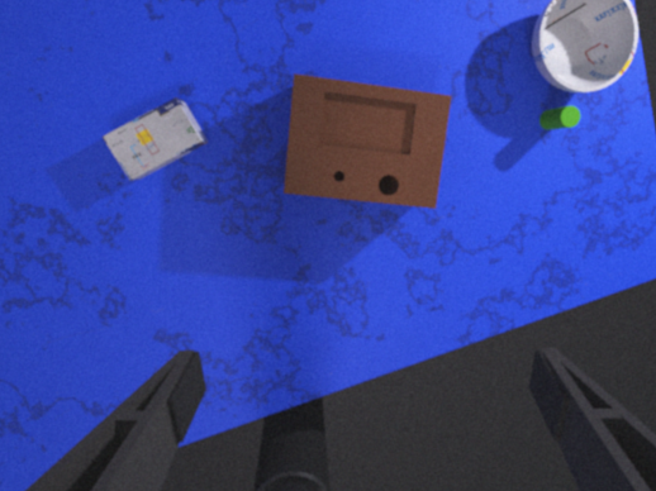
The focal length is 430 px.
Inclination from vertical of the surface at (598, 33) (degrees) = 47
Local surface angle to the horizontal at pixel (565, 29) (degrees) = 0
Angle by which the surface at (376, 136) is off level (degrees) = 0
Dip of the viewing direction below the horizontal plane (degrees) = 78
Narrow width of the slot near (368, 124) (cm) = 4.6
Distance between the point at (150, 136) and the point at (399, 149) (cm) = 23.2
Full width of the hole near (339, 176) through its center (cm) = 1.0
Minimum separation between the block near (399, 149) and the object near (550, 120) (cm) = 12.2
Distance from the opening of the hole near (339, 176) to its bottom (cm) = 1.6
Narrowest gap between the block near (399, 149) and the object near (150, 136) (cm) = 8.0
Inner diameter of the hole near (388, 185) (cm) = 1.9
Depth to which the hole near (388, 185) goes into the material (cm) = 3.3
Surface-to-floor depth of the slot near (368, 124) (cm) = 0.5
